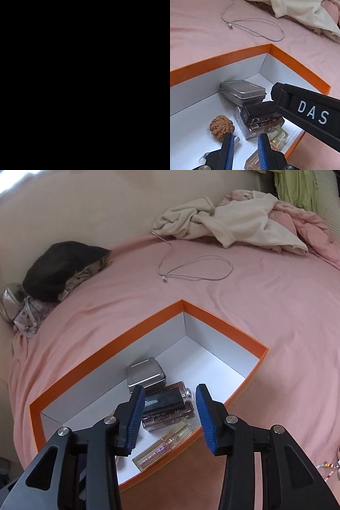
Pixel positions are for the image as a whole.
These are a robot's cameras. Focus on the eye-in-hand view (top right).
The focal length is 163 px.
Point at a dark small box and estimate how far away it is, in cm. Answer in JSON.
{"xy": [259, 111], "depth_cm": 18.1}
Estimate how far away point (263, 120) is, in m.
0.18
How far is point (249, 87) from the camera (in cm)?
20.5
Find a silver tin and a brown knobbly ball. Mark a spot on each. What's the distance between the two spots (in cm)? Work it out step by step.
Silver tin: pixel (243, 91), depth ≈ 19.2 cm
Brown knobbly ball: pixel (222, 126), depth ≈ 17.2 cm
Difference across the image ≈ 4.5 cm
Depth difference = 19.2 − 17.2 = 2.0 cm
Total distance = √(difference across the image² + depth difference²) = √(4.5² + 2.0²) = 4.9 cm
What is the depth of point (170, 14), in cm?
35.8
